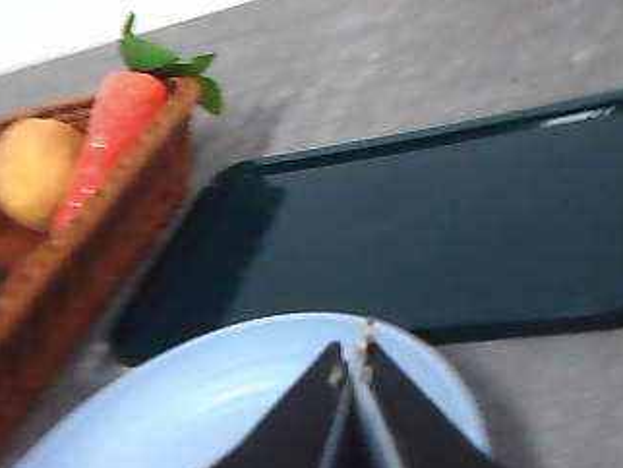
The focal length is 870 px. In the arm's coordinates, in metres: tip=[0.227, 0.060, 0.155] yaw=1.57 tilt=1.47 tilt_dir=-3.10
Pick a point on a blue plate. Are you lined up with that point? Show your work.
Blue plate: pixel (173, 441)
Spot straight below the gripper: below the picture
Error right in the picture ≈ -0.128 m
Error up in the picture ≈ 0.175 m
Picture right, in the arm's axes = (cos(yaw), sin(yaw)) = (cos(1.57), sin(1.57)) = (0.001, 1.000)
Picture up, in the arm's axes = (-sin(yaw), cos(yaw)) = (-1.000, 0.001)
Move = error right * picture right + error up * picture up = -0.128 * (0.001, 1.000) + 0.175 * (-1.000, 0.001) = (-0.175, -0.128) m
Goal = tip + move = (0.227, 0.060) + (-0.175, -0.128) = (0.052, -0.068) m
Distance to move = sqrt((-0.175)^2 + (-0.128)^2) = 0.217 m
Lined up (within 0.02 m)? 0.217 >= 0.02, so no
